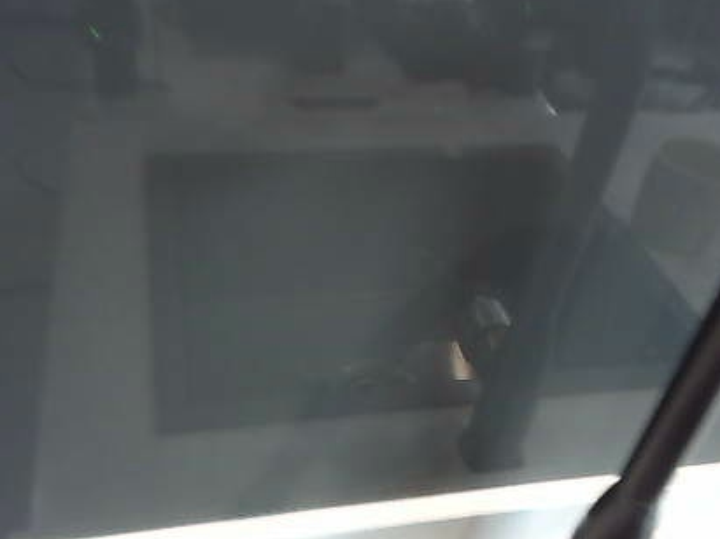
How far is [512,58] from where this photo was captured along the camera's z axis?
1.077 feet

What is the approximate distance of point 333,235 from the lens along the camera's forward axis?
1.201 ft

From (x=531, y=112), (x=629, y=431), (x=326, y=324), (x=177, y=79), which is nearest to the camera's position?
(x=177, y=79)

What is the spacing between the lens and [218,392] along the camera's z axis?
41.0 cm

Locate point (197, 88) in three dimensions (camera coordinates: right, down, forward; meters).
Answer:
(-0.063, -0.070, 0.305)

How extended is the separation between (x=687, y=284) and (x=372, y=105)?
0.739ft

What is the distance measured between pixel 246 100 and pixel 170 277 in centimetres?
9.2

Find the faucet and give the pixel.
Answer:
(706,380)

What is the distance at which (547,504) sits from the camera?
0.510m

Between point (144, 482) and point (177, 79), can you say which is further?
point (144, 482)

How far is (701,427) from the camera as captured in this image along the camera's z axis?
36.1cm

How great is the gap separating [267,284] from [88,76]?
0.127 m

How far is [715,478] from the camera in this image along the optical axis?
0.570 metres

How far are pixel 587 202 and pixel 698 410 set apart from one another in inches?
4.24

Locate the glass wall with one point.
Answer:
(286, 170)

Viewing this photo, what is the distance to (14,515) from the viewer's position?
0.425 metres

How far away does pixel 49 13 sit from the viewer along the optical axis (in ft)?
0.898

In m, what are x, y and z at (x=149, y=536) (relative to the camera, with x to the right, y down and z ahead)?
(-0.120, 0.153, 0.450)
